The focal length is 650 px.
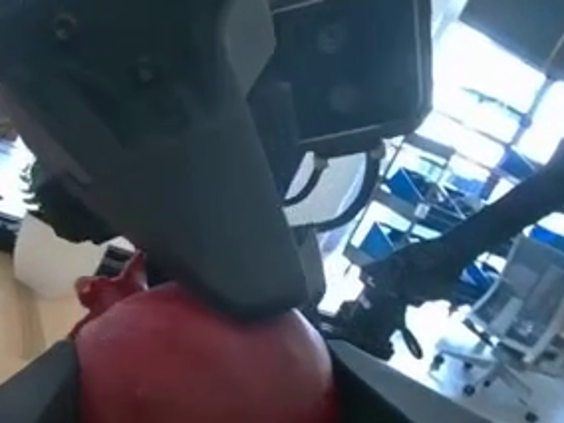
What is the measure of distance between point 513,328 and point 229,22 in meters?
4.061

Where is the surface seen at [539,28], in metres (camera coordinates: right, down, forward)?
(1.758, -1.273, 5.058)

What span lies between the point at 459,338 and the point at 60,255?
3671mm

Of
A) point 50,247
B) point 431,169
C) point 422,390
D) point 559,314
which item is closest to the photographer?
point 422,390

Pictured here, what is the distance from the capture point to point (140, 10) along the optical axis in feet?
0.409

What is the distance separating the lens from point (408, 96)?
200 millimetres

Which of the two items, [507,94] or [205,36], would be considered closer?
[205,36]

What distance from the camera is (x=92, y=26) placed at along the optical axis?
0.123m

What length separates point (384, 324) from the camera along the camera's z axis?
891mm

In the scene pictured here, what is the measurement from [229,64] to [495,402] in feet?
12.676

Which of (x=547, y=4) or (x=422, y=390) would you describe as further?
(x=547, y=4)

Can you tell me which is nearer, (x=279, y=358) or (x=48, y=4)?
(x=279, y=358)

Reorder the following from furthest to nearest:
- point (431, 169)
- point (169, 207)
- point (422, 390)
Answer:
point (431, 169)
point (169, 207)
point (422, 390)

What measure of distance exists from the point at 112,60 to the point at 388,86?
0.098 m

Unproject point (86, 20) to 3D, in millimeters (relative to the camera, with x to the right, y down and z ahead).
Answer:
(-38, -37, 122)

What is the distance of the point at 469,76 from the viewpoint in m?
5.043

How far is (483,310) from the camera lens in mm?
3989

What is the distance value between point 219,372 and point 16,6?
81mm

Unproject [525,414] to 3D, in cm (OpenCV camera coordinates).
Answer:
(127.7, 109.4, 368.9)

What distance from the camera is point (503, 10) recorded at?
499.0 centimetres

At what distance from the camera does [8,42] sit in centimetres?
12.0

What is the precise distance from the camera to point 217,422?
0.088 metres

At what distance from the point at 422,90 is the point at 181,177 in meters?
0.107
